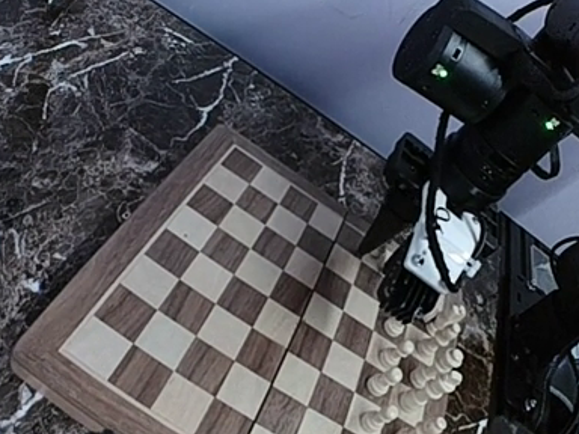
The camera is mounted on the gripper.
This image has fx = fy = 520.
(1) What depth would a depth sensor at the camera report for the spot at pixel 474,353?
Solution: roughly 482 millimetres
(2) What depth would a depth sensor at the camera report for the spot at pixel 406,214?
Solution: roughly 376 millimetres
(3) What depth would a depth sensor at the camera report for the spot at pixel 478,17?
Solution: roughly 276 millimetres
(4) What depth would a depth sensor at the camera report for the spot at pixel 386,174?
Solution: roughly 372 millimetres
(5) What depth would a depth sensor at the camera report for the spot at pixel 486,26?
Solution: roughly 279 millimetres
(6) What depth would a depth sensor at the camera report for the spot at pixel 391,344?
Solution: roughly 403 millimetres
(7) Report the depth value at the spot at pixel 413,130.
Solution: roughly 652 millimetres
